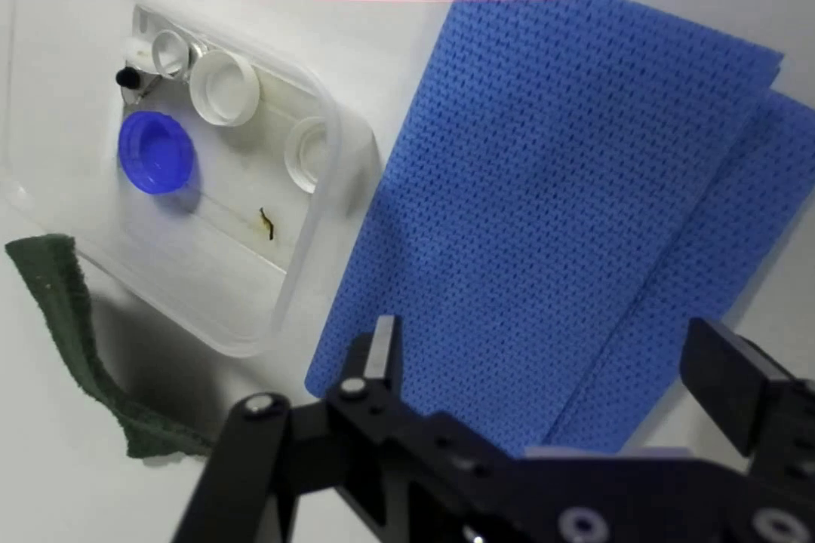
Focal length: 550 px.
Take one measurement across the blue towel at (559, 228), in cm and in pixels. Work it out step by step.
Real span ≈ 10.8 cm
Edges: (389, 160), (655, 267)
Span in the image = √((655 − 389)² + (267 − 160)²) = 287 px
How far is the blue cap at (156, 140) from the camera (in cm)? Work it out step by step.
Real span ≈ 3.9 cm
Edges: (156, 112), (156, 193)
Span in the image = 193 − 112 = 81 px
Distance from the camera = focal length × real span / span in the image = 550 × 3.9 / 81 = 26.5 cm
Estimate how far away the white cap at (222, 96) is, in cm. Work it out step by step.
Real span ≈ 3.2 cm
Edges: (221, 125), (226, 51)
Span in the image = √((226 − 221)² + (125 − 51)²) = 74 px
Distance from the camera = focal length × real span / span in the image = 550 × 3.2 / 74 = 23.8 cm
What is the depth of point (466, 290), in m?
0.227
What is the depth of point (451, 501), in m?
0.082
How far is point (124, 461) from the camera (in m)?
0.368
